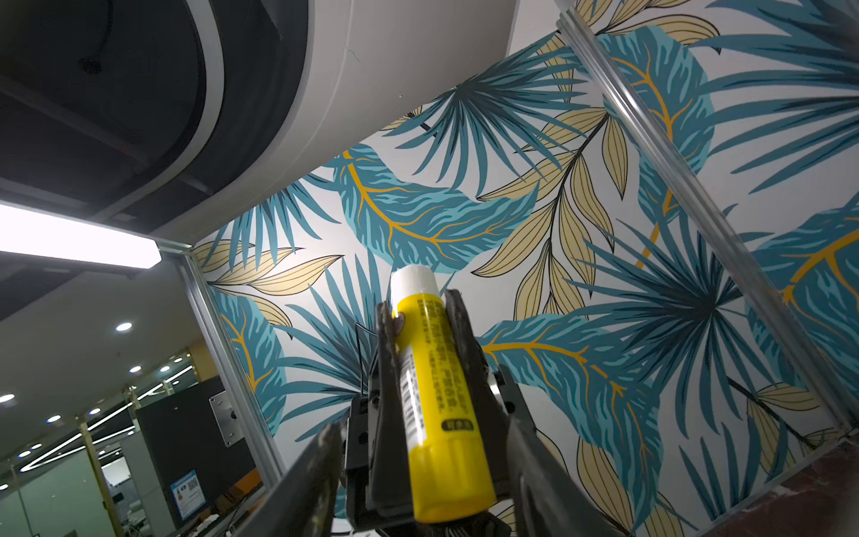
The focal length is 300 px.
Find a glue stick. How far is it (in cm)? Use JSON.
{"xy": [448, 466], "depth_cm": 8.1}
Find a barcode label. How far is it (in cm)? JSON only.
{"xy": [413, 412], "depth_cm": 9.5}
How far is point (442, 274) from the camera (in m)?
0.64
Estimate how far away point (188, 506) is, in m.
0.59
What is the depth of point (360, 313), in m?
0.64
